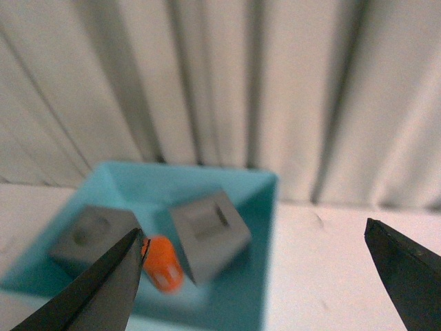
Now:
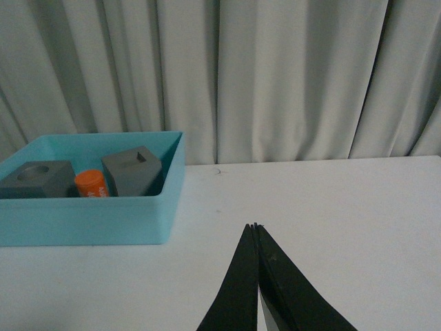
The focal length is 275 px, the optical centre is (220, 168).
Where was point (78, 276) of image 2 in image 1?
out of view
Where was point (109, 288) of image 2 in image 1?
out of view
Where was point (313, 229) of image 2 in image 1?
out of view
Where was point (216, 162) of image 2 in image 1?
[312, 200]
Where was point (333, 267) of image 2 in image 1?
out of view
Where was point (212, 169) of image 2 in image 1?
[308, 214]
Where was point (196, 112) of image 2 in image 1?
[299, 148]
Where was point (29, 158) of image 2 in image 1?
[89, 197]
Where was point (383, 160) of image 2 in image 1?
out of view
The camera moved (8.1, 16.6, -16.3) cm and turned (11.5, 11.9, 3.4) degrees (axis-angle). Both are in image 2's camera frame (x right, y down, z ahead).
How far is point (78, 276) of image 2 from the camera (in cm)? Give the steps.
Match in image 1: out of view, so can't triangulate
Depth by eye ≈ 39.6 cm
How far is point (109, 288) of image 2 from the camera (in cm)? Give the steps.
Match in image 1: out of view, so can't triangulate
Depth by eye ≈ 37.9 cm
